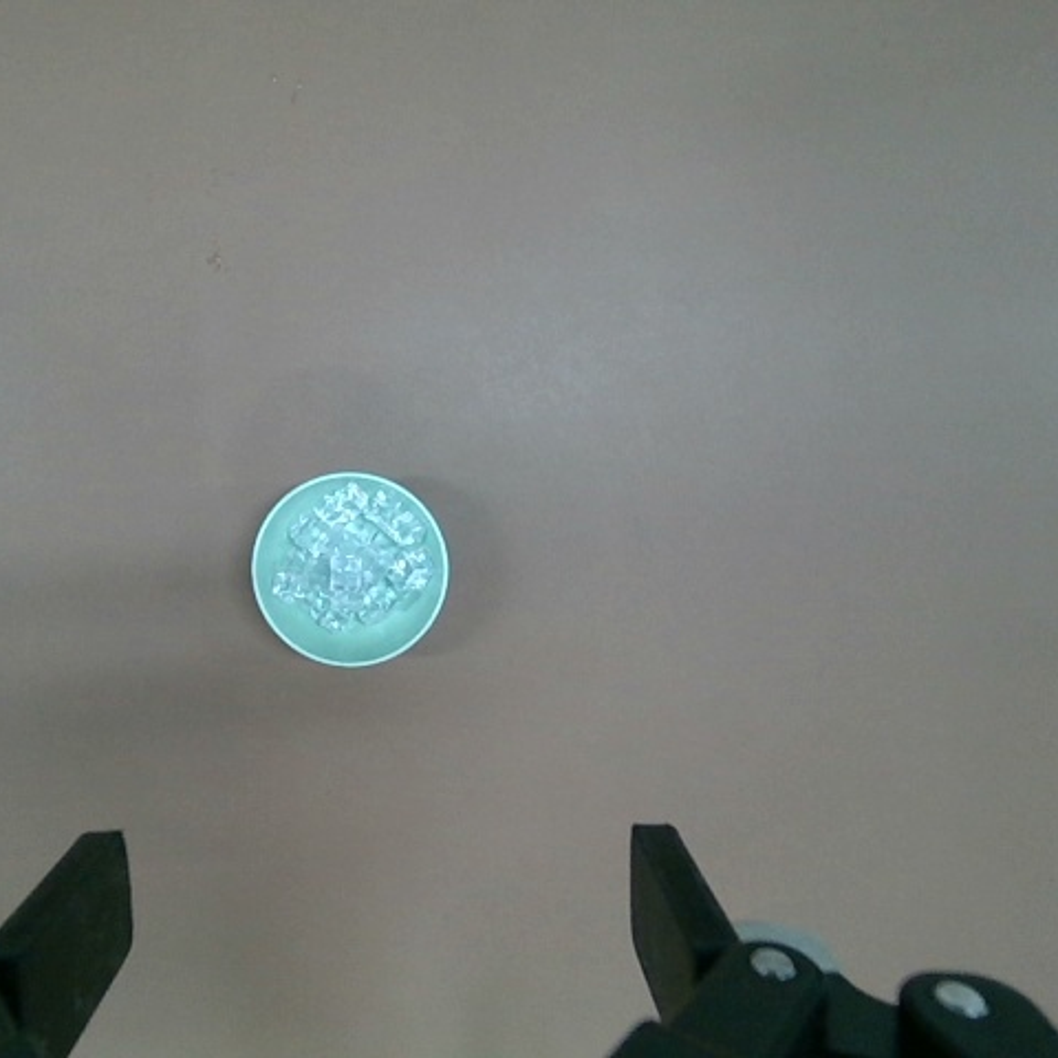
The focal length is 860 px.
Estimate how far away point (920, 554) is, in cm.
64.4
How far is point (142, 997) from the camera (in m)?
0.670
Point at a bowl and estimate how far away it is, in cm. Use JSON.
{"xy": [274, 600], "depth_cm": 60.1}
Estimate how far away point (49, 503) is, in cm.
63.0
